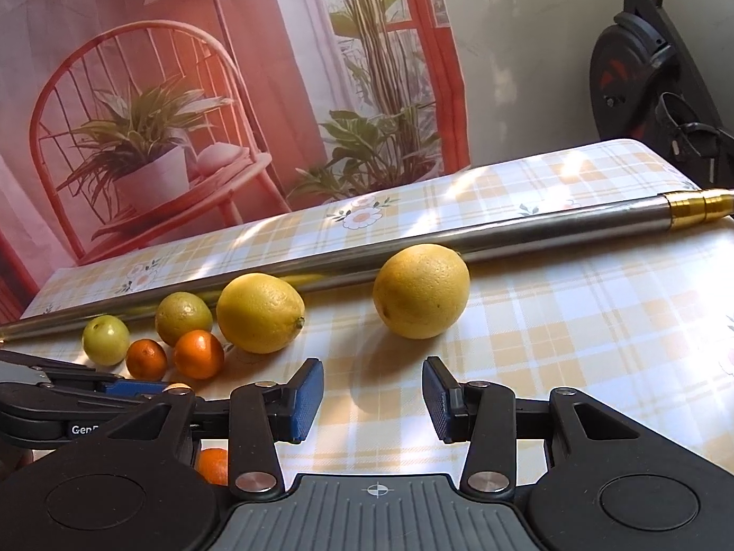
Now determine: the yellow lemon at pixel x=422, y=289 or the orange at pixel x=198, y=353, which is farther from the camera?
The orange.
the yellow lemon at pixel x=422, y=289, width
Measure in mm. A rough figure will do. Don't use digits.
Fifty-six millimetres.
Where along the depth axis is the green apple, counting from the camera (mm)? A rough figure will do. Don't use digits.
Two hundred eighty-four millimetres.
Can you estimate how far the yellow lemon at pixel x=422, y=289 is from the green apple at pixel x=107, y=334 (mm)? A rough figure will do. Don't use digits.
Two hundred seventy millimetres.
